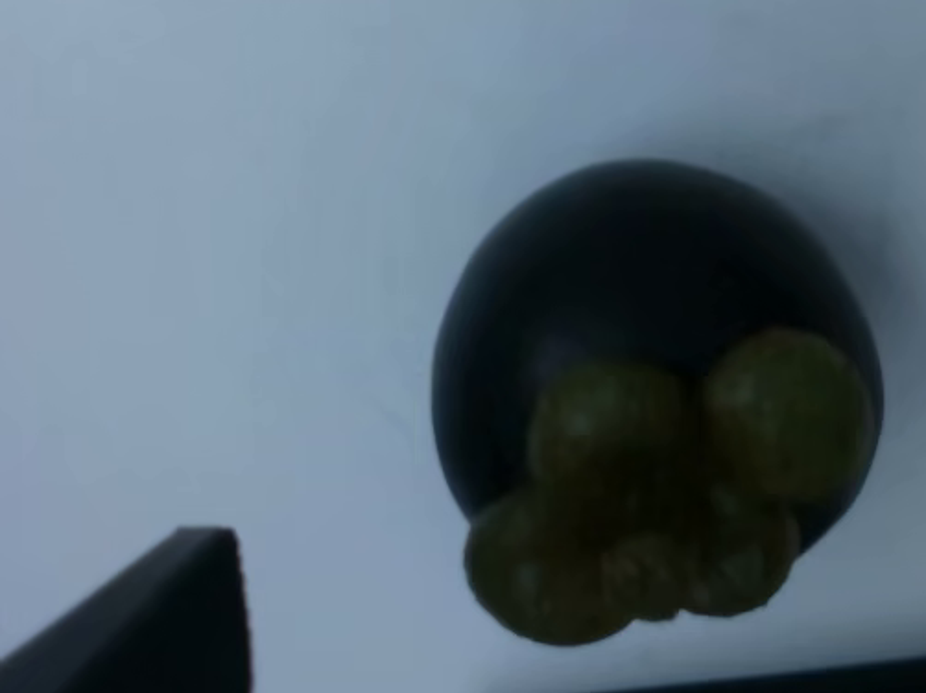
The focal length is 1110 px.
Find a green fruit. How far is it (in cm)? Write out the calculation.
Pixel: (788, 415)
Endpoints: (750, 338), (829, 495)
Span in pixels = sqrt((829 - 750)**2 + (495 - 338)**2) = 176 px
Real span ~ 2.0 cm
Distance from the camera = focal length * real span / span in pixels = 1110 * 2.0 / 176 = 12.6 cm
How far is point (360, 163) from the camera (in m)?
0.19
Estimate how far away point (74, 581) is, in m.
0.21
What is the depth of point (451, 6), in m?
0.18
